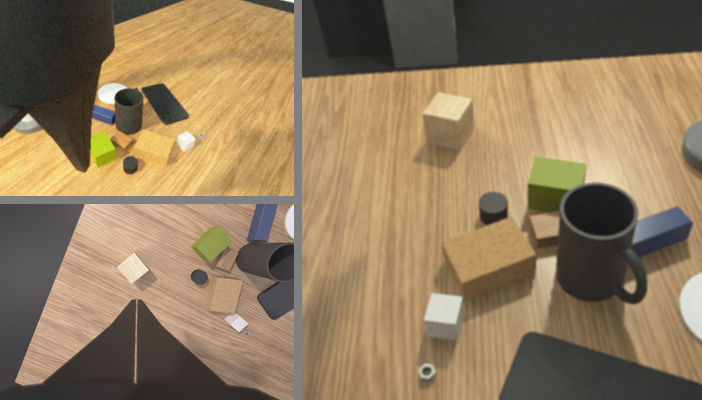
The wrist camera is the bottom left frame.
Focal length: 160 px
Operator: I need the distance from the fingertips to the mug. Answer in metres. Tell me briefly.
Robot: roughly 0.322 metres
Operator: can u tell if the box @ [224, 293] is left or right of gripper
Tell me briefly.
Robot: From what I can see, right.
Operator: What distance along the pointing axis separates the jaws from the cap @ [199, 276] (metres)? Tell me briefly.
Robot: Around 0.178 metres to go.
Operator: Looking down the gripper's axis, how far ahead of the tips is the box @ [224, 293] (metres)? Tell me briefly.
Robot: About 0.169 metres.
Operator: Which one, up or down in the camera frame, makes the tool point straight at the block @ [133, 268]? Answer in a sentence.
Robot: That's a move up.
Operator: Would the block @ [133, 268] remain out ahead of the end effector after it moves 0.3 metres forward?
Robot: Nope
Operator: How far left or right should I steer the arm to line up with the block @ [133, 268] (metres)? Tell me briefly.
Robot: From here, 0.008 metres left.
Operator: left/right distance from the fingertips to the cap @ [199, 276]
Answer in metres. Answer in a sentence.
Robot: It's 0.133 metres right.
